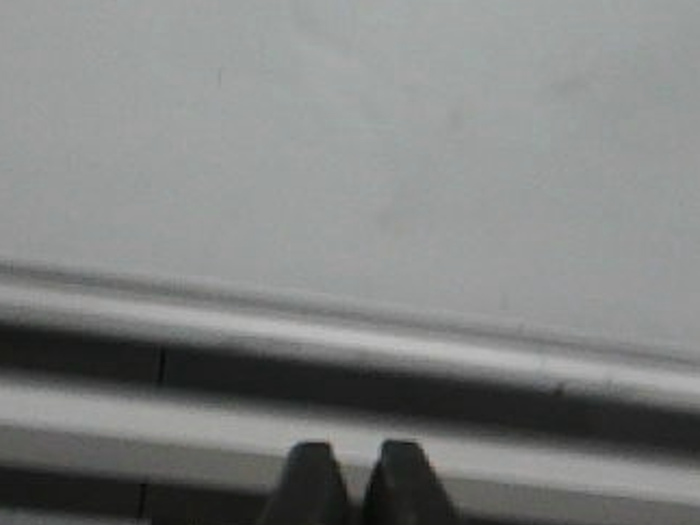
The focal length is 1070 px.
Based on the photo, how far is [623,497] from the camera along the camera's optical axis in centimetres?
32.6

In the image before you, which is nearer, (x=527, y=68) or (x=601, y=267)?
(x=527, y=68)

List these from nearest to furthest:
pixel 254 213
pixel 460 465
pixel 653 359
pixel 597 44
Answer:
pixel 597 44, pixel 254 213, pixel 653 359, pixel 460 465

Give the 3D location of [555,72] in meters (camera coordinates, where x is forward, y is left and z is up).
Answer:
(0.239, -0.046, 0.043)

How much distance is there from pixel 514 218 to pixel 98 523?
16.7 cm

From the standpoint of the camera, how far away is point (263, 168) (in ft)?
0.83

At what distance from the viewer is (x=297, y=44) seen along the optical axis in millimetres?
233

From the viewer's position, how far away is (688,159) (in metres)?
0.26

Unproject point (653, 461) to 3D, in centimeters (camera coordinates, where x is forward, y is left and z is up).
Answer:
(32.9, -9.3, -6.0)

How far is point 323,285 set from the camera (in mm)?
277

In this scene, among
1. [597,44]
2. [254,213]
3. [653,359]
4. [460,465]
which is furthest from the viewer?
[460,465]

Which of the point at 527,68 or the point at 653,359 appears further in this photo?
the point at 653,359

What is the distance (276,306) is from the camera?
0.28 metres

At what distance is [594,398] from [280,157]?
119 millimetres

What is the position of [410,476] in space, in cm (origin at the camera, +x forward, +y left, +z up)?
(10.2, -0.6, -2.0)

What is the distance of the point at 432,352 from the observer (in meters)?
0.29

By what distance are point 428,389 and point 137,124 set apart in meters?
0.11

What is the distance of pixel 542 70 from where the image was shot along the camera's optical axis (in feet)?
0.78

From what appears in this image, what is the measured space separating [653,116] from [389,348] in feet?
0.30

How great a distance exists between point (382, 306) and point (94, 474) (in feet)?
0.34

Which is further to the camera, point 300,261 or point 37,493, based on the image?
point 37,493

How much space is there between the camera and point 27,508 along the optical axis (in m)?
0.33

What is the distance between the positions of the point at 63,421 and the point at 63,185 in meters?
0.08
